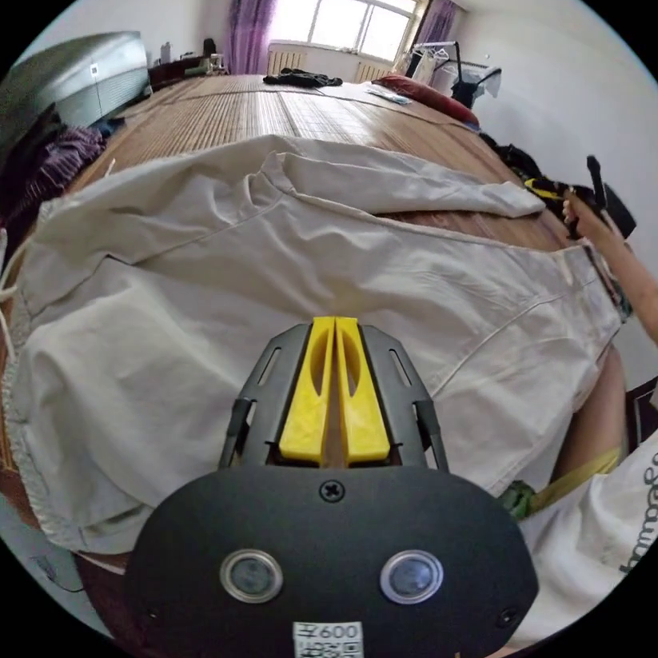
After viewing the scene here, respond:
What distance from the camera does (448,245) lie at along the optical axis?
0.858ft

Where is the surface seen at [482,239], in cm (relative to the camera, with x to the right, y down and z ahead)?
(24.5, -14.1, 29.2)

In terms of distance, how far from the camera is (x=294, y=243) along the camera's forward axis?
20.1 centimetres

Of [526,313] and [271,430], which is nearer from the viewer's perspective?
[271,430]

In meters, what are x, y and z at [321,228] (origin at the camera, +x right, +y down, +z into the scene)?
(-0.008, -0.102, 0.216)

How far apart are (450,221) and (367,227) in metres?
0.172

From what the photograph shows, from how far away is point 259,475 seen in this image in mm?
50

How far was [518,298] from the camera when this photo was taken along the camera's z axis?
254 millimetres

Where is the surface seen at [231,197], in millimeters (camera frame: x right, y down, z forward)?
(-107, -142, 206)

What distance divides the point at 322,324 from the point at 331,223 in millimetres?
153

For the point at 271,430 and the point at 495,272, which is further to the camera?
the point at 495,272

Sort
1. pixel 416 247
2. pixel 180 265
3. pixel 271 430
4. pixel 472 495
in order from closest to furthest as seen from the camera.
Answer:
pixel 472 495 → pixel 271 430 → pixel 180 265 → pixel 416 247

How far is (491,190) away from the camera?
40.9cm

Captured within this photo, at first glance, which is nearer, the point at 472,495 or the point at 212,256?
the point at 472,495

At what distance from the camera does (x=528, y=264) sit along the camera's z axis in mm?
303

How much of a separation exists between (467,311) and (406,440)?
0.212m

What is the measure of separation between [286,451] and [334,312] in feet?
0.467

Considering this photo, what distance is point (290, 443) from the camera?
6.5cm

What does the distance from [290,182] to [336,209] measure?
61mm

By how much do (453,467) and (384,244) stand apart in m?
0.232

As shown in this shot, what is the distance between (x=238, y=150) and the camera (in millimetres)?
204

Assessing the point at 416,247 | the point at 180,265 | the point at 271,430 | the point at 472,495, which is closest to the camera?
the point at 472,495

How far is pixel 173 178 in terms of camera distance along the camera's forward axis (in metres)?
0.176
